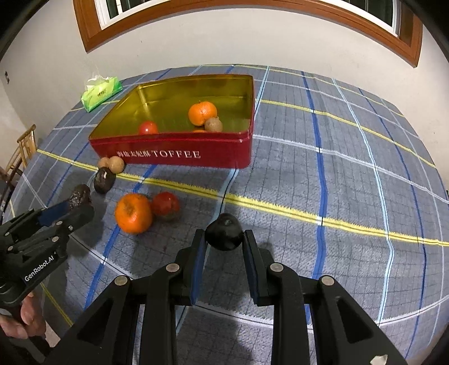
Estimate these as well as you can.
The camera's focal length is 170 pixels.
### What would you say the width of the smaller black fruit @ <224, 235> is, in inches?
Roughly 1.0in

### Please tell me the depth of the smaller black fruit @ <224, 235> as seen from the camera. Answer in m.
Roughly 0.111m

